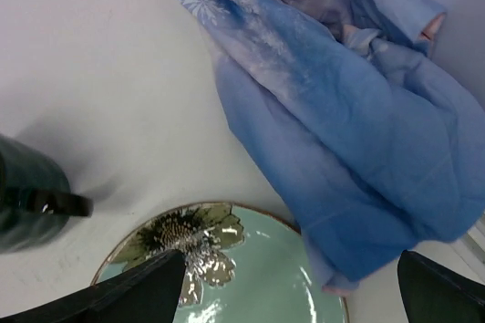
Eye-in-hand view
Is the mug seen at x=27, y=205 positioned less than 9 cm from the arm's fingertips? No.
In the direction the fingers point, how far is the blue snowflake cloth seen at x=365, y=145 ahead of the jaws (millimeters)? 114 mm.
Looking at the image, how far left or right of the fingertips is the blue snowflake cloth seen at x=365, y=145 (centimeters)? 5.2 cm right.
